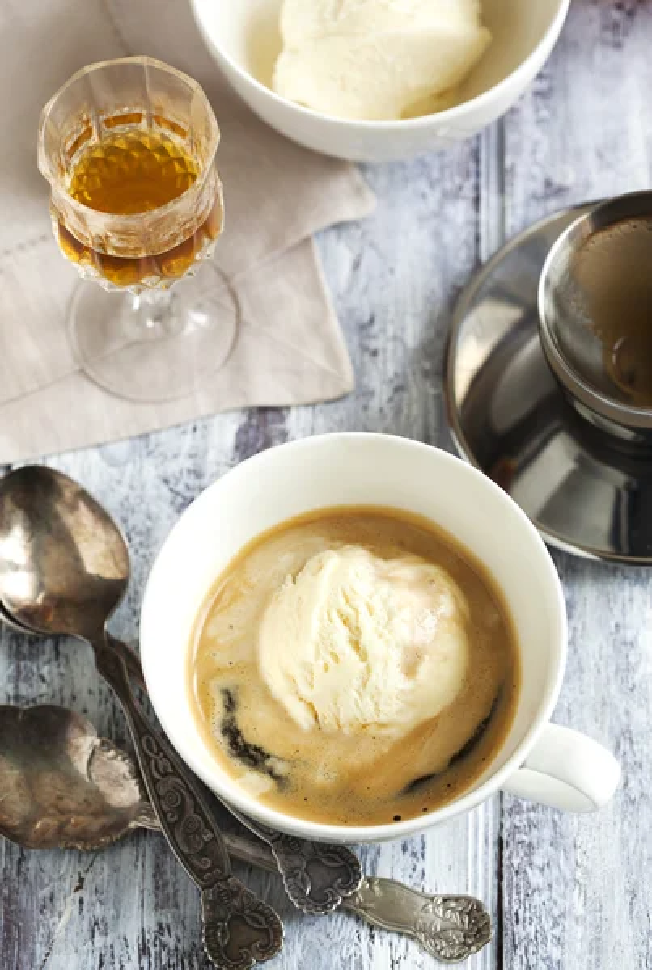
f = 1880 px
Operator: In this image, is the vanilla ice cream scoop at (364,642) narrower than 9.8 cm? Reply YES or NO.
Robot: YES.
Operator: Does the stemmed glass at (139,225) measure less than 3 cm from side to side? Reply YES or NO.
Robot: NO.
Operator: Please estimate the real-world length of the glass foot at (156,335), taking its longest visible dimension.
Robot: About 4.8 cm.
Operator: If I'm looking through this camera, how far away is the vanilla ice cream scoop at (364,642)?
Robot: About 44.7 cm.
